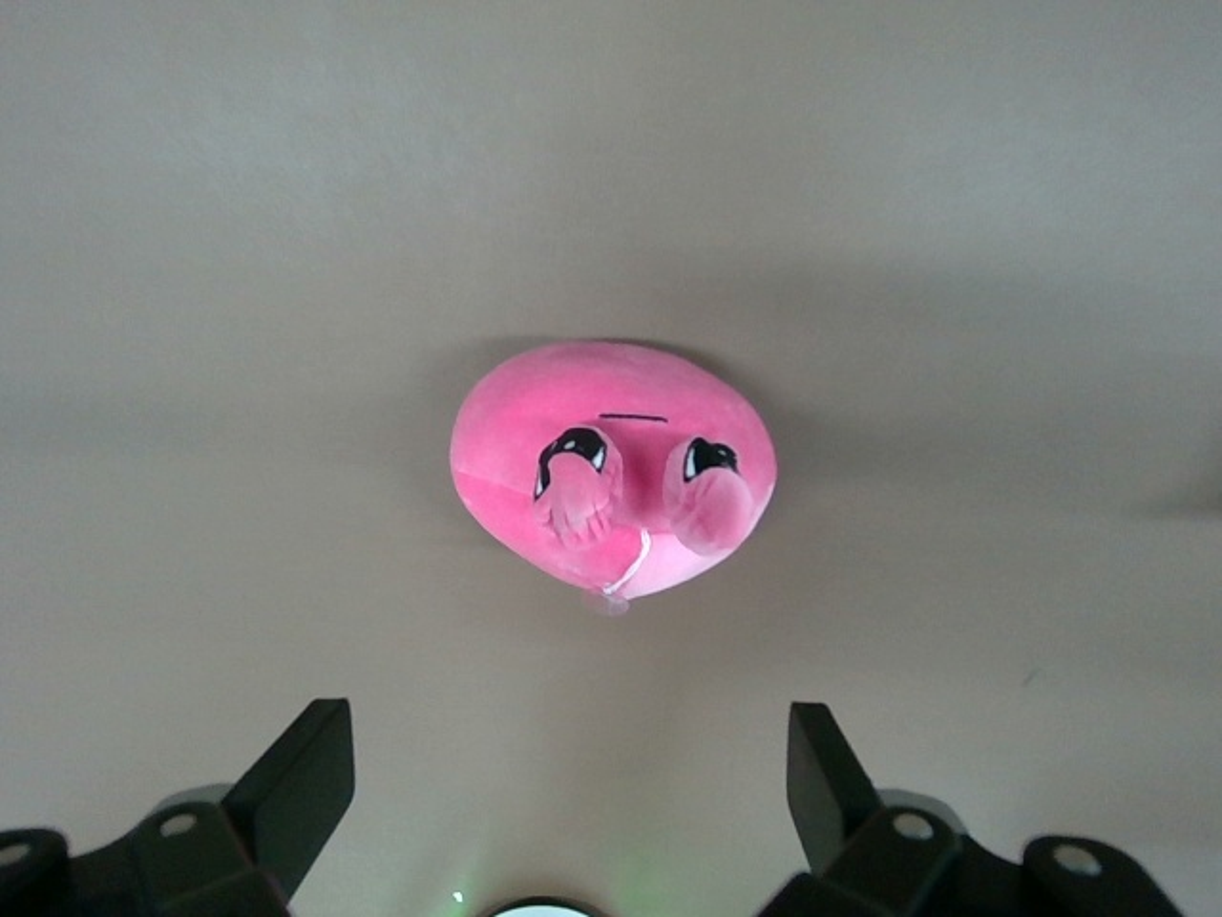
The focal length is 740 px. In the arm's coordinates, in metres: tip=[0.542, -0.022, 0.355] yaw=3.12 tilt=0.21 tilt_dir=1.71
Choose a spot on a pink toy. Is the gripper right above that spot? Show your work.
Pink toy: at (613, 463)
Where the gripper would land: (579, 499)
Gap right in the image: about 0.016 m
Gap up in the image: about 0.009 m
Image right, in the arm's axes = (cos(yaw), sin(yaw)) = (cos(3.12), sin(3.12)) = (-1.000, 0.022)
Image up, in the arm's axes = (-sin(yaw), cos(yaw)) = (-0.022, -1.000)
Move = gap right * image right + gap up * image up = 0.016 * (-1.000, 0.022) + 0.009 * (-0.022, -1.000) = (-0.016, -0.009) m
Target = tip + move = (0.542, -0.022) + (-0.016, -0.009) = (0.526, -0.031) m
Length of the move = sqrt((-0.016)^2 + (-0.009)^2) = 0.018 m
Lined up (within 0.02 m)? 0.018 < 0.02, so yes
